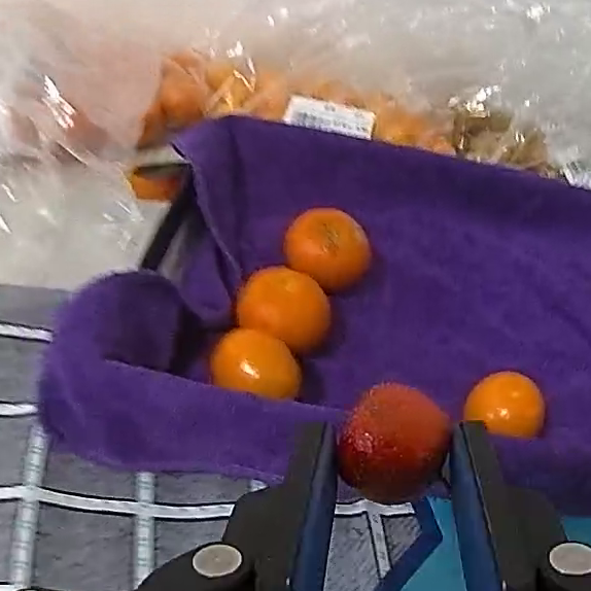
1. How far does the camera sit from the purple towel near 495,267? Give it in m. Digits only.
0.348
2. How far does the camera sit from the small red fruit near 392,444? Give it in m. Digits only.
0.111
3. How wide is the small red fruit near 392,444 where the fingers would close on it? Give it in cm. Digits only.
1.9
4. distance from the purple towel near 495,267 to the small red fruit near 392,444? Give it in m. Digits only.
0.246
